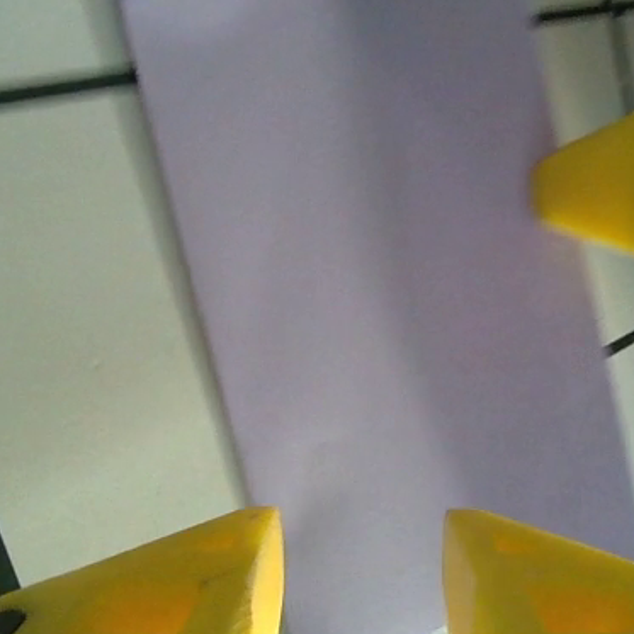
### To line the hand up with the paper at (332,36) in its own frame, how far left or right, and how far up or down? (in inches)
0.2 left; 2.3 up

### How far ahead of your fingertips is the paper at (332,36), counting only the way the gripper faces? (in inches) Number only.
3.7

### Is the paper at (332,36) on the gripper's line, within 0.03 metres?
No

